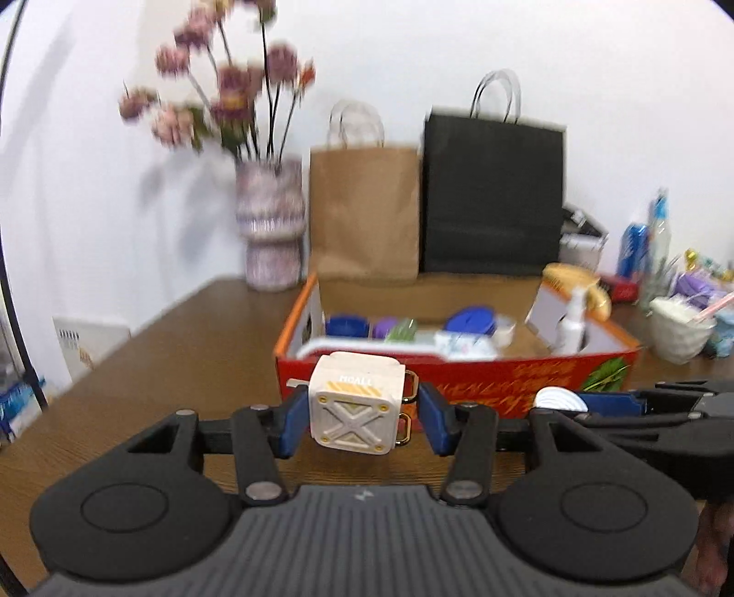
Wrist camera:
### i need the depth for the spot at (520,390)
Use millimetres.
251

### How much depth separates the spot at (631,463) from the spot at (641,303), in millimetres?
491

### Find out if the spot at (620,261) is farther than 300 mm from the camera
yes

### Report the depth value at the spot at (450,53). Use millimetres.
533

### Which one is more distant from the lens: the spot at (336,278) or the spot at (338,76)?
spot at (338,76)

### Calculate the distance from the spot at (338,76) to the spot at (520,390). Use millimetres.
635

